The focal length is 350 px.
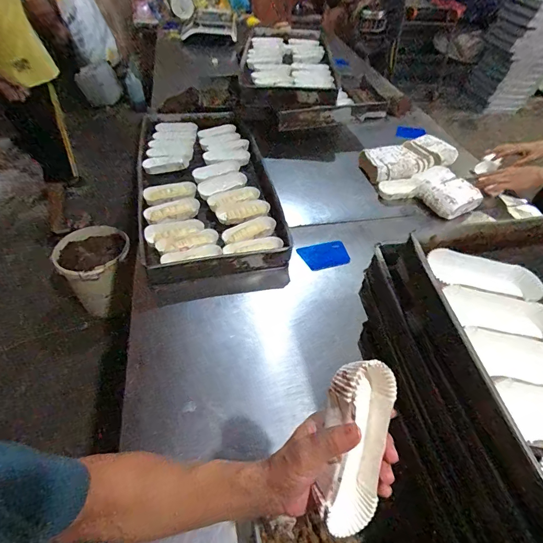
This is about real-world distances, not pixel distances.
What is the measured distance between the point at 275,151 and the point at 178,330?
0.91 metres

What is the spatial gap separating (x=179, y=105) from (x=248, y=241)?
2.946ft

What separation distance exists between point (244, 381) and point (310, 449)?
1.355ft

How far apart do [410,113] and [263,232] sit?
1.15 m

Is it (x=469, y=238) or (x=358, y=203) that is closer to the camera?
(x=469, y=238)

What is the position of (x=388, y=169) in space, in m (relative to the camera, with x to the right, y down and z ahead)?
(0.390, -0.340, 1.168)

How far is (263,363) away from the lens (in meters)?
0.74

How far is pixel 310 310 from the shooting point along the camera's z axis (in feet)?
2.76

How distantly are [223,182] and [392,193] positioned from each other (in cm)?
55.4

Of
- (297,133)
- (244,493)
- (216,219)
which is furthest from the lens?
(297,133)

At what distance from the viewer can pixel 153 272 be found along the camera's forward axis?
0.83 m

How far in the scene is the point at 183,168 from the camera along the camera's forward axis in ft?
4.07

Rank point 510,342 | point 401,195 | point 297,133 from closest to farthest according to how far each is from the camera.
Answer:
point 510,342
point 401,195
point 297,133

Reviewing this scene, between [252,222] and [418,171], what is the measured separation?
617 mm

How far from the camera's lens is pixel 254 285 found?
0.92 metres

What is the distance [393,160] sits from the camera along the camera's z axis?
47.07 inches

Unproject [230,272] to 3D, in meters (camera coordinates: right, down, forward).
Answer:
(-0.102, 0.003, 0.889)

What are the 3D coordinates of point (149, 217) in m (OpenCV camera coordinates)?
(-0.348, -0.153, 1.004)

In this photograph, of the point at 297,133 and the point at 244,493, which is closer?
the point at 244,493

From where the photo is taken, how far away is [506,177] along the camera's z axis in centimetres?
117.9

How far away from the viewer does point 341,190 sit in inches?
47.22

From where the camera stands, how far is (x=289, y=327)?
31.97 inches

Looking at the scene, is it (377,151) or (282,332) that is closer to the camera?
(282,332)
